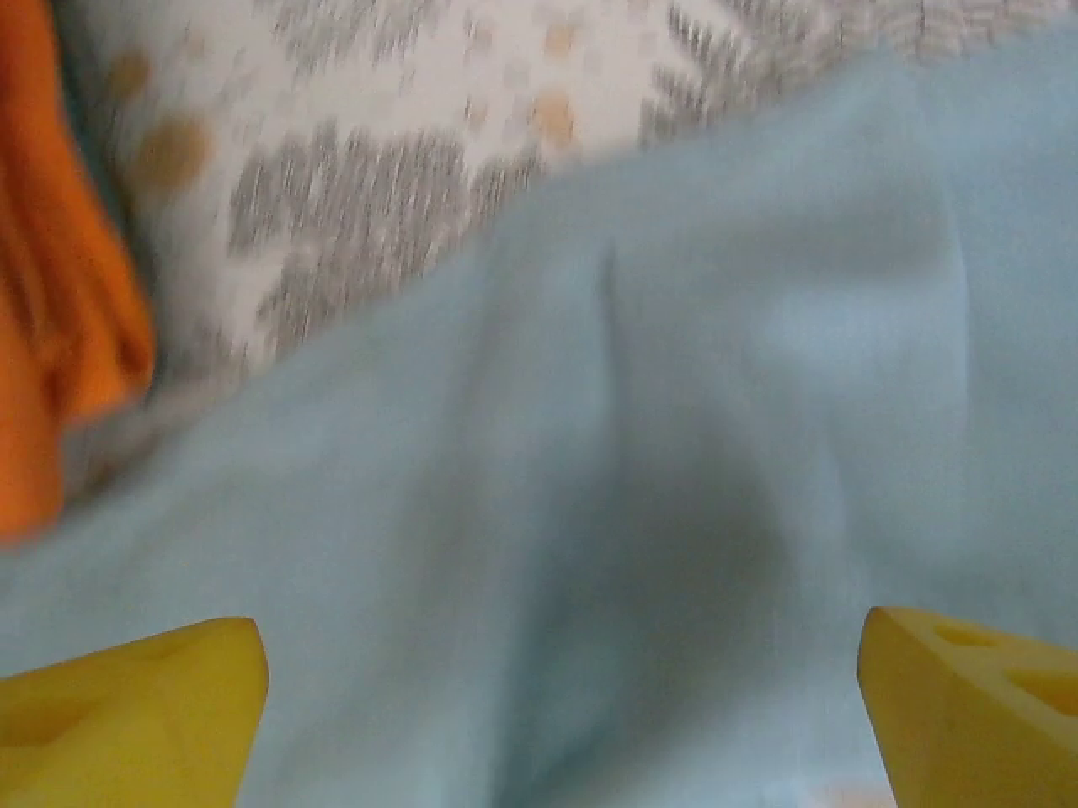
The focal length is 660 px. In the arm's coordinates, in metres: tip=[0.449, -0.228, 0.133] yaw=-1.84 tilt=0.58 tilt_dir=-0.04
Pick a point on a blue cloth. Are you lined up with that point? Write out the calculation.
Blue cloth: at (560, 529)
Spot straight below the gripper: (609, 552)
Offset right in the picture ≈ -0.015 m
Offset up in the picture ≈ 0.007 m
Picture right, in the arm's axes = (cos(yaw), sin(yaw)) = (cos(-1.84), sin(-1.84)) = (-0.266, -0.964)
Picture up, in the arm's axes = (-sin(yaw), cos(yaw)) = (0.964, -0.266)
Move = offset right × picture right + offset up × picture up = -0.015 × (-0.266, -0.964) + 0.007 × (0.964, -0.266) = (0.011, 0.013) m
Target = tip + move = (0.449, -0.228) + (0.011, 0.013) = (0.460, -0.215) m
Distance to move = √(0.011² + 0.013²) = 0.017 m
Lined up (within 0.02 m)? 0.017 < 0.02, so yes
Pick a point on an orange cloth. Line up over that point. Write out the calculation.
Orange cloth: at (76, 335)
Spot straight below the gripper: (609, 552)
Offset right in the picture ≈ -0.150 m
Offset up in the picture ≈ 0.066 m
Picture right, in the arm's axes = (cos(yaw), sin(yaw)) = (cos(-1.84), sin(-1.84)) = (-0.266, -0.964)
Picture up, in the arm's axes = (-sin(yaw), cos(yaw)) = (0.964, -0.266)
Move = offset right × picture right + offset up × picture up = -0.150 × (-0.266, -0.964) + 0.066 × (0.964, -0.266) = (0.104, 0.127) m
Target = tip + move = (0.449, -0.228) + (0.104, 0.127) = (0.553, -0.101) m
Distance to move = √(0.104² + 0.127²) = 0.164 m
Lined up already (within 0.02 m)? 0.164 ≥ 0.02, so no
